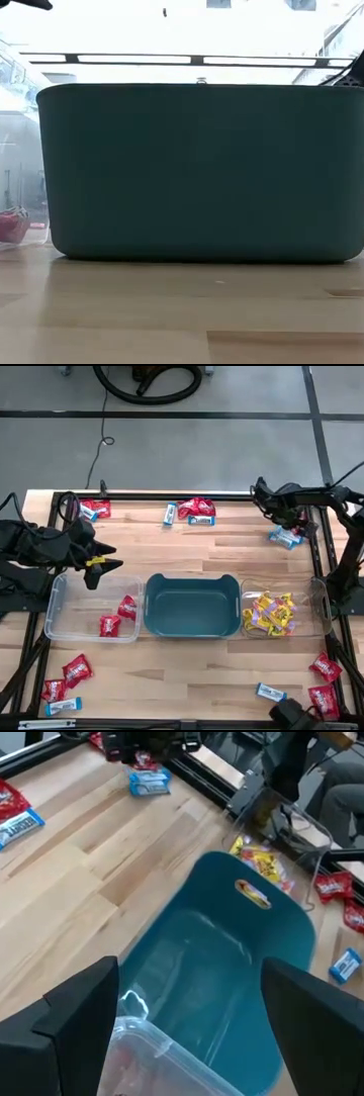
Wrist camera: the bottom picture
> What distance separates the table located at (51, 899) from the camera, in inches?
About 17.4 inches from the camera.
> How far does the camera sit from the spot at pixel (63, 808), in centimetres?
That's 53.4 centimetres.
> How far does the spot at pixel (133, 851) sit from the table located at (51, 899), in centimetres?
Looks like 17.1 centimetres.
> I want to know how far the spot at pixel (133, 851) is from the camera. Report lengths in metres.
It's 0.551 metres away.
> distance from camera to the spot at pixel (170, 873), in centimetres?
About 56.1 centimetres from the camera.
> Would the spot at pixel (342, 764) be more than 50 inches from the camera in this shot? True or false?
True.
